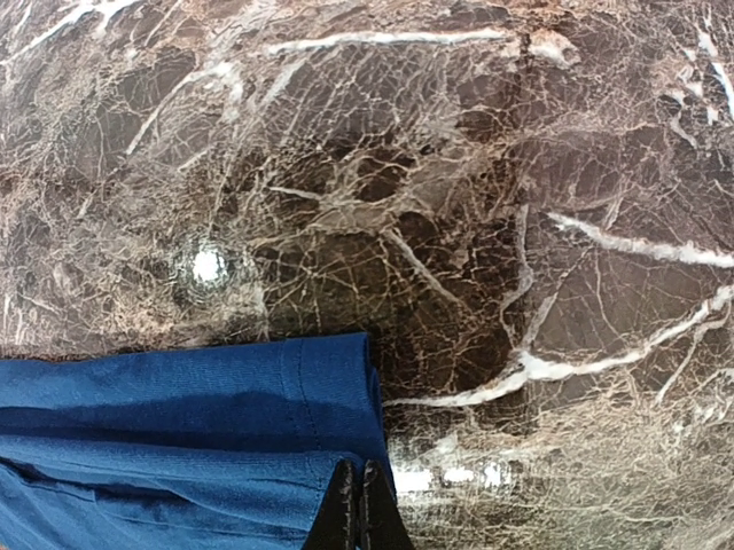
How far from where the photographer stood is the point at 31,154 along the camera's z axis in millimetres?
147

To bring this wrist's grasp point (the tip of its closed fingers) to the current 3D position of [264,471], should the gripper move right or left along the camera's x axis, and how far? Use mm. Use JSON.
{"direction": "left", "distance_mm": 31}

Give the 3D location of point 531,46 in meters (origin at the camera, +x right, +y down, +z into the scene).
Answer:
(0.055, -0.072, 0.101)

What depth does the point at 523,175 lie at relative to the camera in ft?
0.350

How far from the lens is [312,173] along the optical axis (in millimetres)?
119

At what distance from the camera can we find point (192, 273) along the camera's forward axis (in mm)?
131

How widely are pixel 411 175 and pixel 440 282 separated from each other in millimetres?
33

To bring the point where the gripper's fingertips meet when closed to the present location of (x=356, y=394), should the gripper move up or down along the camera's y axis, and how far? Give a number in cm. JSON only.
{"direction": "up", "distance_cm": 1.8}

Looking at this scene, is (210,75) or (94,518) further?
(94,518)

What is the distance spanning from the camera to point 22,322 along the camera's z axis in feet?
0.521

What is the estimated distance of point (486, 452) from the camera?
117 mm

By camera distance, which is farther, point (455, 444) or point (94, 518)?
point (94, 518)

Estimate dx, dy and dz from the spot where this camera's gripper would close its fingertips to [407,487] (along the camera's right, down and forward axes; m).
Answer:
(0.018, 0.023, 0.031)

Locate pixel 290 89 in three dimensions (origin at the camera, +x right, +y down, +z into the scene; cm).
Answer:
(-2.2, -6.1, 11.8)

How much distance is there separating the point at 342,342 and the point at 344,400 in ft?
0.056

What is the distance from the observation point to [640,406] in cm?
10.5

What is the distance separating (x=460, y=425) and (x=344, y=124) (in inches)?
4.04

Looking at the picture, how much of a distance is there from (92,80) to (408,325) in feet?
0.562

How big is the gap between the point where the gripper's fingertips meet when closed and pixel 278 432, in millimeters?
36

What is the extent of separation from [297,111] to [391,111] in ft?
0.099

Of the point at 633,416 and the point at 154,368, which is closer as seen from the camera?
the point at 633,416

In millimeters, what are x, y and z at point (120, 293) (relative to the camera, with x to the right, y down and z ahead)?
(-96, 7, 140)

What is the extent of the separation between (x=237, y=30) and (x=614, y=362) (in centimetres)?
17.3

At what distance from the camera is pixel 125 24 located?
0.423 ft

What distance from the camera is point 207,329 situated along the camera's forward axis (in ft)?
0.434
